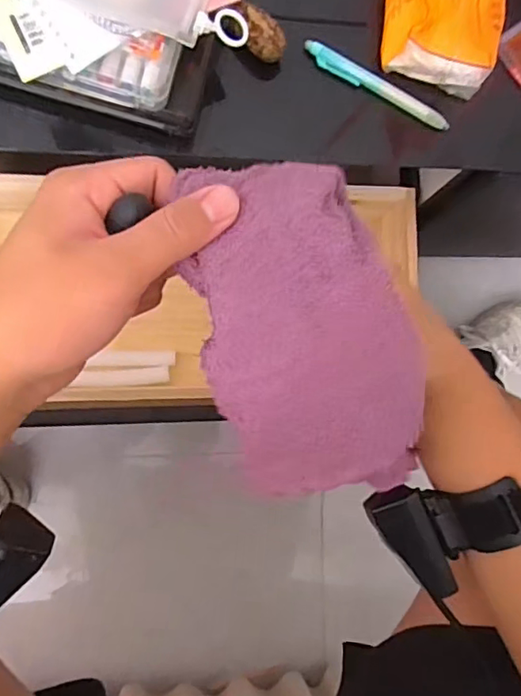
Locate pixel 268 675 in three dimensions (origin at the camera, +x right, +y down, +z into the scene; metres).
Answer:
(0.011, 0.469, 0.761)

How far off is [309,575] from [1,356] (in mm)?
736

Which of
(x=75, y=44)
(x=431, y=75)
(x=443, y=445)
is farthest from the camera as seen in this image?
(x=431, y=75)

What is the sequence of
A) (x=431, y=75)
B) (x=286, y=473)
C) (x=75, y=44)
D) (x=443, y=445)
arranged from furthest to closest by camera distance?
(x=431, y=75), (x=75, y=44), (x=443, y=445), (x=286, y=473)

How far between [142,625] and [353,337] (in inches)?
28.59

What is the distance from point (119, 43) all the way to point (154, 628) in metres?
0.741

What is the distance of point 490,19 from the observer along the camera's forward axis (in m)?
0.477

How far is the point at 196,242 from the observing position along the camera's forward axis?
22.4cm

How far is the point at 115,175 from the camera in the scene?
23.8 centimetres

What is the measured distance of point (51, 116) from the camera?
19.13 inches

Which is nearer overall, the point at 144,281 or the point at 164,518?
the point at 144,281

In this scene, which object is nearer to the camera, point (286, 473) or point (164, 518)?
point (286, 473)

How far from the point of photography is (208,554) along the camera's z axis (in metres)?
0.832

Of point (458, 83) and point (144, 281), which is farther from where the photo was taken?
point (458, 83)

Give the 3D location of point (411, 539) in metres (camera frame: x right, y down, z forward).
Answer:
(0.092, 0.117, 0.327)

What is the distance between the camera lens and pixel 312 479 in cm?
24.5

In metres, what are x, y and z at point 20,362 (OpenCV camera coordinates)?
(-0.094, 0.006, 0.213)

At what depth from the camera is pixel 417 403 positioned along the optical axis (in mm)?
257

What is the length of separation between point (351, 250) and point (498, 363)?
0.613 m

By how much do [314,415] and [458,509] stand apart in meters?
0.144

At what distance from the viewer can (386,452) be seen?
0.253 meters

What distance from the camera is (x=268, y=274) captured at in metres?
0.221
